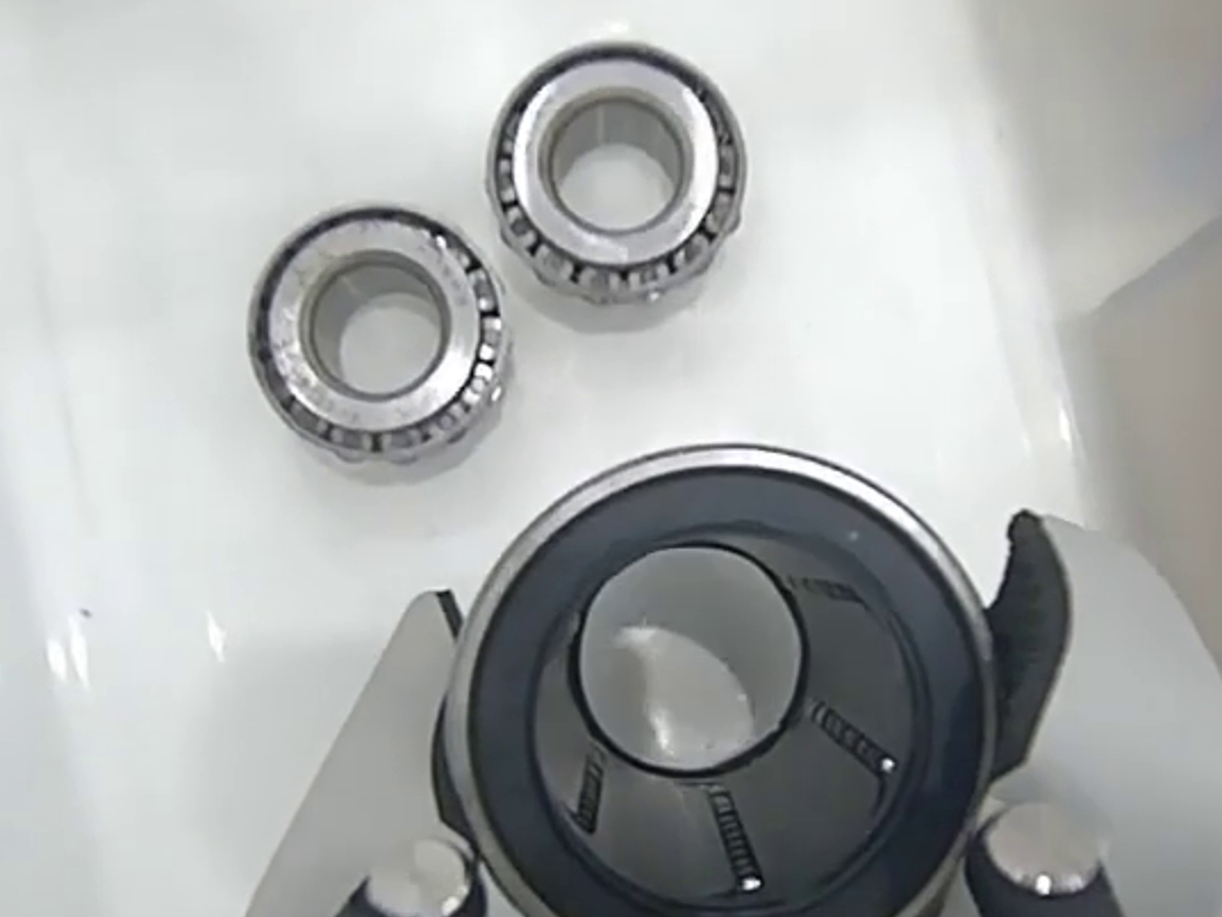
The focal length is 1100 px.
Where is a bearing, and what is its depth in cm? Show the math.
Location: (613, 169)
Endpoints: (617, 44), (617, 303)
Size in pixels = 303 - 44 = 259 px
True size ≈ 3.8 cm
Depth = focal length * true size / size in pixels = 1100 * 3.8 / 259 = 16.1 cm
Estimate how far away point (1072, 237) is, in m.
0.172
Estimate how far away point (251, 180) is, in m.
0.174
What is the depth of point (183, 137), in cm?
17.3
